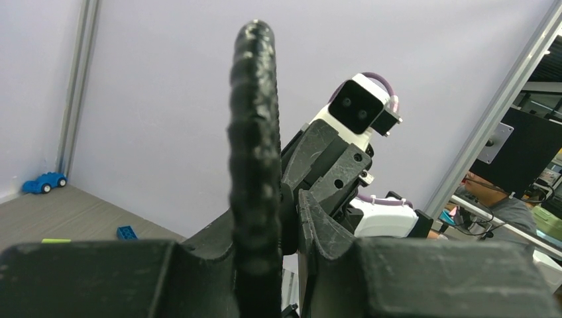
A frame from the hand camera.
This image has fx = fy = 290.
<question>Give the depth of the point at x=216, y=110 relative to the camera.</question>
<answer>76.5 centimeters.</answer>
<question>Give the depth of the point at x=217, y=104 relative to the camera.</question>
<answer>76.1 centimeters.</answer>
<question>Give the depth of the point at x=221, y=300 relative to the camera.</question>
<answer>6.2 centimeters.</answer>
